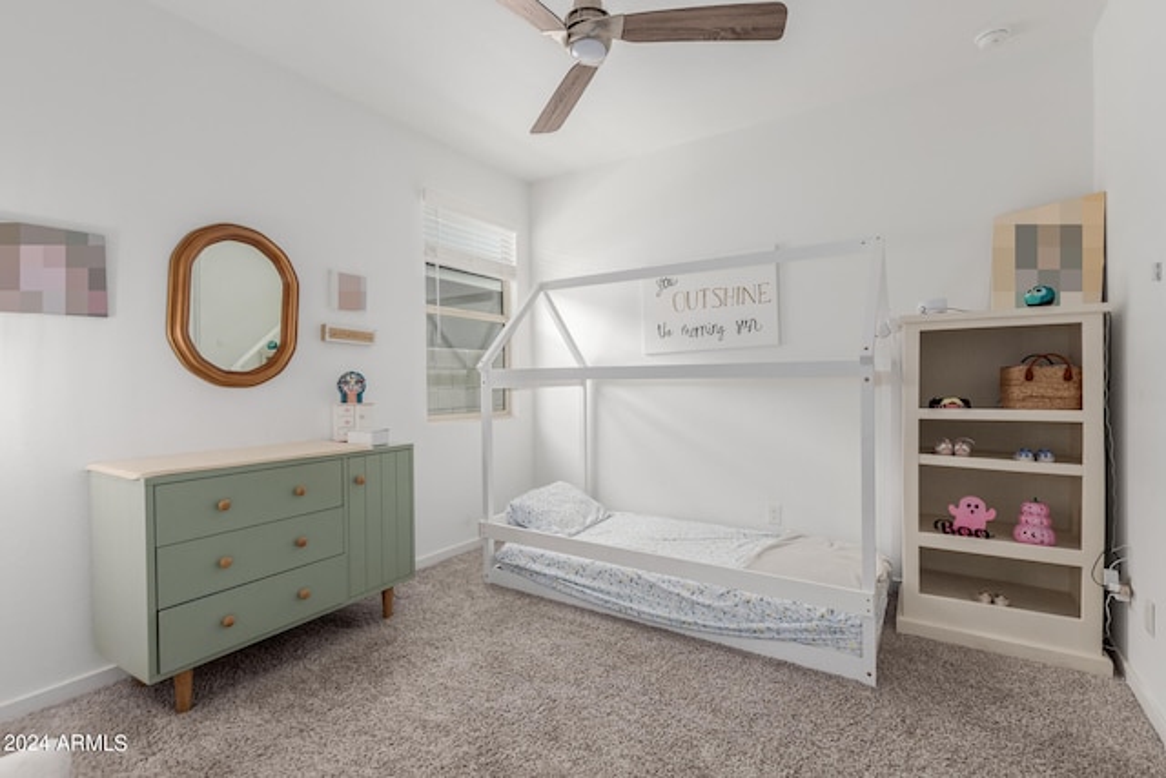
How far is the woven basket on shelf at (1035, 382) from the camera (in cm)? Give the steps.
Opposite edges: (999, 381), (1081, 381)
Real size ≈ 32.3 cm
Apparent size = 1081 − 999 = 82 px
Focal length ≈ 560 px
Depth = focal length × real size ÷ apparent size = 560 × 32.3 ÷ 82 = 220.6 cm
